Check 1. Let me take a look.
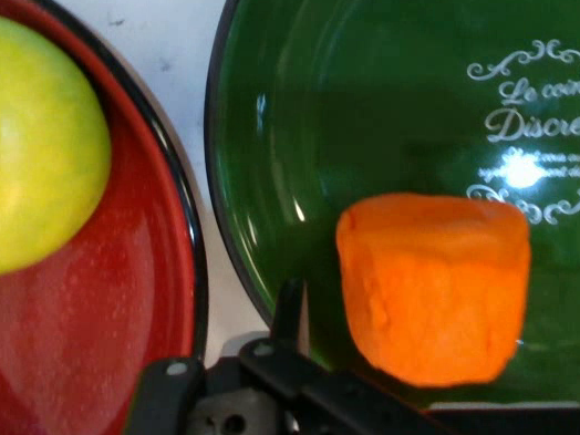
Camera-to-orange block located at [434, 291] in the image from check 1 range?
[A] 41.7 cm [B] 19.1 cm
B
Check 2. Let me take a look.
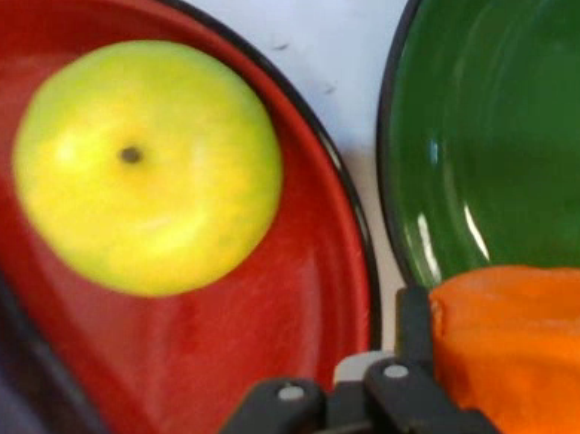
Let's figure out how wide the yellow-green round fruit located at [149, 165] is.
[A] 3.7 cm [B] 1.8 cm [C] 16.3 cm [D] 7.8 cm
D
